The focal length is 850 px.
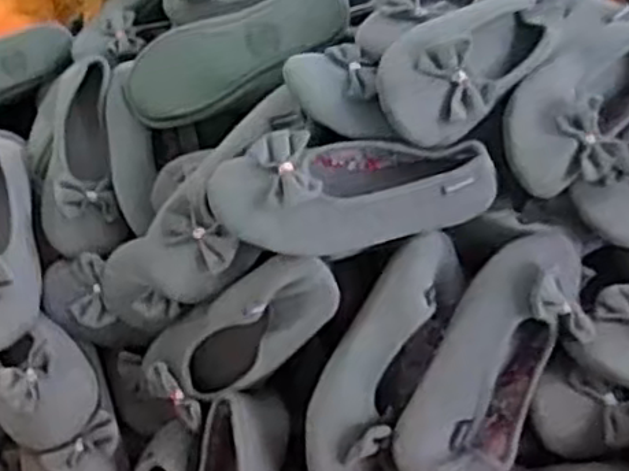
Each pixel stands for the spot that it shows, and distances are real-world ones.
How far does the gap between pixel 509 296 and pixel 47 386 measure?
0.415 m

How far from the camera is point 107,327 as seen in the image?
2.693 ft

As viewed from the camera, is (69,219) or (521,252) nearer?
(521,252)

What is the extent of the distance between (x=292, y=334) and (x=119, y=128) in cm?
32.0

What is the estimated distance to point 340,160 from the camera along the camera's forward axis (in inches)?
30.14

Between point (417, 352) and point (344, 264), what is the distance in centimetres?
10.1

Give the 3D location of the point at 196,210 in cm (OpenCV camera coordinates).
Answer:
(-10.5, -2.2, 73.9)

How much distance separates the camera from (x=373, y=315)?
0.735 meters

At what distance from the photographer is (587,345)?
0.739m

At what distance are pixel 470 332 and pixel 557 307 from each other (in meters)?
0.075

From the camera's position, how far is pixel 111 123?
2.914 feet

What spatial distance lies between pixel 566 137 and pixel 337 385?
0.937 feet

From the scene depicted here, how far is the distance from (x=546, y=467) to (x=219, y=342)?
295 millimetres

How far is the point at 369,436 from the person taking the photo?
707 mm

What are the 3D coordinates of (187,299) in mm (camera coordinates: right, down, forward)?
(-115, 57, 754)

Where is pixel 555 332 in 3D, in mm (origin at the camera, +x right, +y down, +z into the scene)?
(198, 80, 745)

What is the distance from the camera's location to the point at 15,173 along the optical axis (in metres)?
0.839

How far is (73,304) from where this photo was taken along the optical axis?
82.1 centimetres

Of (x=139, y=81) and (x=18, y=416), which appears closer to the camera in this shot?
(x=18, y=416)

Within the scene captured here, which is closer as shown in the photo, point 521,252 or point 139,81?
point 521,252

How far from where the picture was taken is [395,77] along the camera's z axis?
2.347 feet
